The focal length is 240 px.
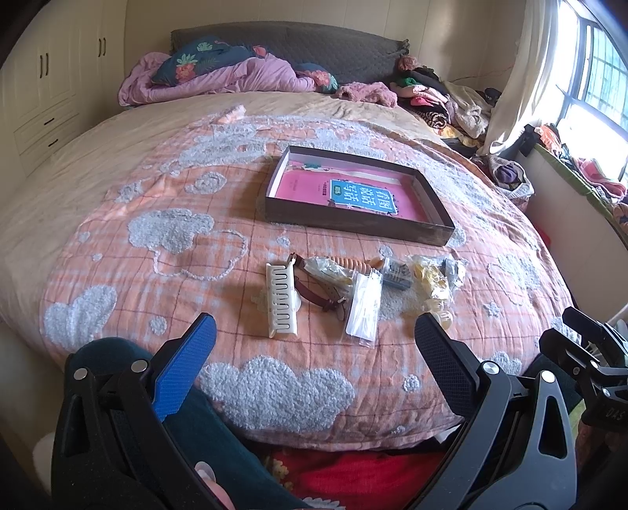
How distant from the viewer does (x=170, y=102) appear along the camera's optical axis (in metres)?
1.046

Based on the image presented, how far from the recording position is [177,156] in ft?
1.591

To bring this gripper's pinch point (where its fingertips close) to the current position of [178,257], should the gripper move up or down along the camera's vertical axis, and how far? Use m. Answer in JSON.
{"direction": "up", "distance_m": 0.024}

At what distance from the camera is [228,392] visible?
0.196 metres

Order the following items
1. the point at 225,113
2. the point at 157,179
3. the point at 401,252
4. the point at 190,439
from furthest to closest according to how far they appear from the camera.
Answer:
1. the point at 225,113
2. the point at 157,179
3. the point at 401,252
4. the point at 190,439

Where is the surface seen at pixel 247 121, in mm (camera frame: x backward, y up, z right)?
(-725, 441, -225)

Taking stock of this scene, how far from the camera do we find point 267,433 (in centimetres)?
20.6

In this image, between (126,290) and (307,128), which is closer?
(126,290)

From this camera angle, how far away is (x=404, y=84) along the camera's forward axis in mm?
1484

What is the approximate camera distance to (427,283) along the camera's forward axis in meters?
0.273

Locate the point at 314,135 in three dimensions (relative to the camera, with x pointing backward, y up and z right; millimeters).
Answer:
(-658, 336, 3)

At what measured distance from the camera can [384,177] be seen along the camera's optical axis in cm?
51.2

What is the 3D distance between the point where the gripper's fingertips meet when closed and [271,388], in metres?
0.132

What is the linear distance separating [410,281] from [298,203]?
0.180 m

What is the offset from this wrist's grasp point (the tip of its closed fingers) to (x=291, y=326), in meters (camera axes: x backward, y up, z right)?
(-0.093, -0.038, -0.020)

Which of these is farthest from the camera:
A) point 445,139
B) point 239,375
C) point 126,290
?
point 445,139

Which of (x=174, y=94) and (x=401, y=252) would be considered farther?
(x=174, y=94)

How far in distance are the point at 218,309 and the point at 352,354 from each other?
0.494 feet

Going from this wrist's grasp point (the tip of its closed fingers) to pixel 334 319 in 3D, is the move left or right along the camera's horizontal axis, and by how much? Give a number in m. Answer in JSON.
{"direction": "right", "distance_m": 0.024}

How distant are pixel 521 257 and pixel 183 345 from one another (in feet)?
1.935

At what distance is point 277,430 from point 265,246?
0.225m

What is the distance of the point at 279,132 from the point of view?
0.645 meters

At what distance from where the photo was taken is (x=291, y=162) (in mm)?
501

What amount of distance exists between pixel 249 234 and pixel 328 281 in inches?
5.07

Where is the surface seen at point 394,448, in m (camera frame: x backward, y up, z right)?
(-0.237, -0.276, 0.113)

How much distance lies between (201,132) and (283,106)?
0.511 meters

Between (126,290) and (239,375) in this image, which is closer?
(239,375)
